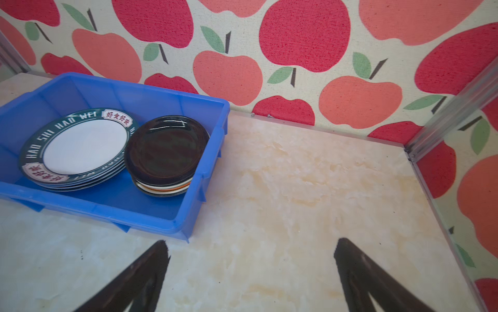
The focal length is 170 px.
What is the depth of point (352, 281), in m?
0.081
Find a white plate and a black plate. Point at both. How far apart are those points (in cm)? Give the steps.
White plate: pixel (83, 146), depth ≈ 34.1 cm
Black plate: pixel (164, 148), depth ≈ 33.8 cm
Difference in the image plane ≈ 16.0 cm
Depth difference = 34.1 - 33.8 = 0.3 cm
Total distance = √(difference in the image plane² + depth difference²) = √(16.0² + 0.3²) = 16.0 cm
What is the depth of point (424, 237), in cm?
31.1
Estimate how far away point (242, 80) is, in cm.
45.8
